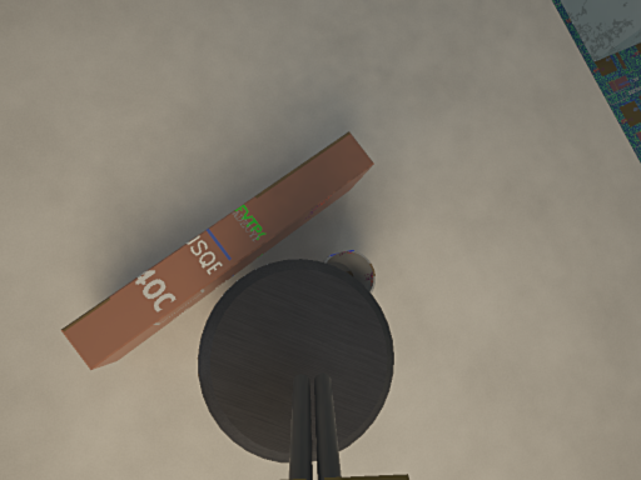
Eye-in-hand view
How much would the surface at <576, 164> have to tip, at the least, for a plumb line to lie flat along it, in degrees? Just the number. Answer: 90
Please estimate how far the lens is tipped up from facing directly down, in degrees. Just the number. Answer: 15
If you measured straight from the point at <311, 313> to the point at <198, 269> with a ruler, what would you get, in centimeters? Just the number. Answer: 8.4
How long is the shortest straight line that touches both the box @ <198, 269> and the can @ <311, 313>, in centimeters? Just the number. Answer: 1.0
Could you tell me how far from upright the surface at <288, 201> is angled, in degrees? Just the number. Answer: 90
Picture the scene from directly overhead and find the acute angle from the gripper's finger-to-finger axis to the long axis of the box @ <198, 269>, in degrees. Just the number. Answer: 36
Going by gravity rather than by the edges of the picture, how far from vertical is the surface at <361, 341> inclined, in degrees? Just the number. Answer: 90
